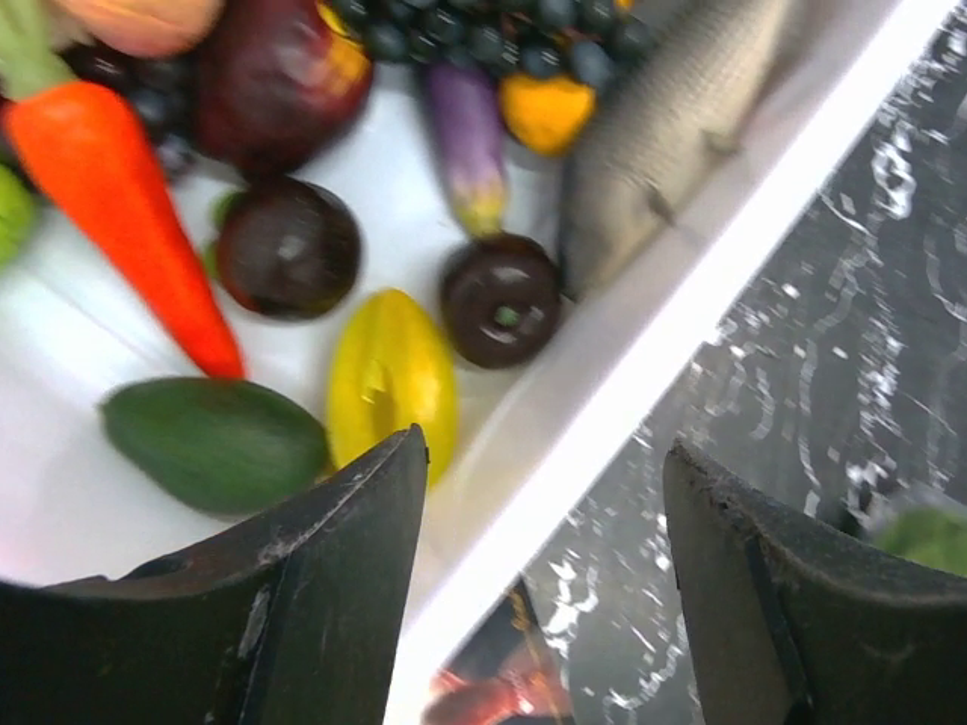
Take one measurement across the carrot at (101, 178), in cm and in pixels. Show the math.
Real size: about 3.9 cm
Edge pixels: (57, 205), (152, 149)
Size in the image = sqrt((152 - 57)^2 + (205 - 149)^2) = 110 px
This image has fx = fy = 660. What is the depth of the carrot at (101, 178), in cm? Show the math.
Depth = focal length * real size / size in the image = 660 * 3.9 / 110 = 23.4 cm
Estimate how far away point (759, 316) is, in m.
0.377
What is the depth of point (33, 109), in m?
0.225
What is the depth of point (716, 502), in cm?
10.1
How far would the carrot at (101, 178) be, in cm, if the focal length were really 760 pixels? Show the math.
Depth = focal length * real size / size in the image = 760 * 3.9 / 110 = 26.9 cm
